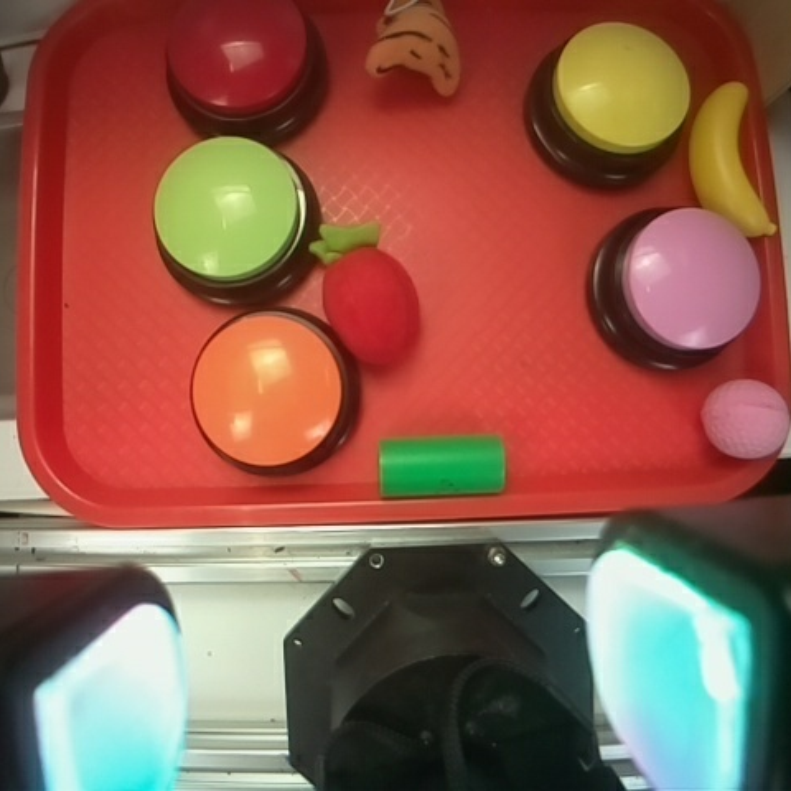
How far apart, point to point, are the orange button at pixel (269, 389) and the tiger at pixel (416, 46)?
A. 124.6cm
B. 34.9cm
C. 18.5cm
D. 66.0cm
C
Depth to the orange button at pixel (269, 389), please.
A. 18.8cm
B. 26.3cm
B
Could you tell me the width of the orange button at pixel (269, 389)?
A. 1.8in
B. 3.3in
B
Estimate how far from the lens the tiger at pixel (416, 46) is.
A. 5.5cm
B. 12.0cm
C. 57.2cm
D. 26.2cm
D
